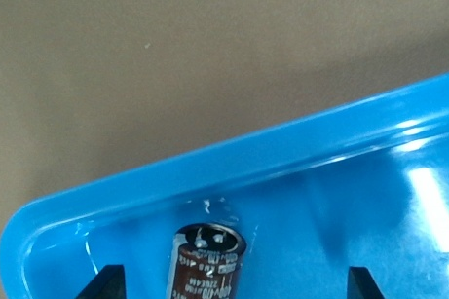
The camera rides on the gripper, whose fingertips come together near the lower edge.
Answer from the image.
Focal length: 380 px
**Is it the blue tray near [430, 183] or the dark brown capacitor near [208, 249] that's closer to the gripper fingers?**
the dark brown capacitor

